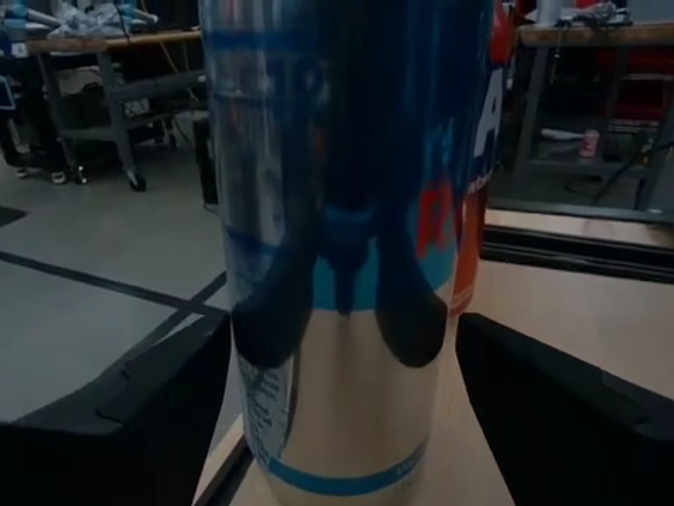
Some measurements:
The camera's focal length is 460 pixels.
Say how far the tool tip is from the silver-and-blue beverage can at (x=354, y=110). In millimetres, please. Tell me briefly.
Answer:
The separation between the fingertips and the silver-and-blue beverage can at (x=354, y=110) measures 58 millimetres.
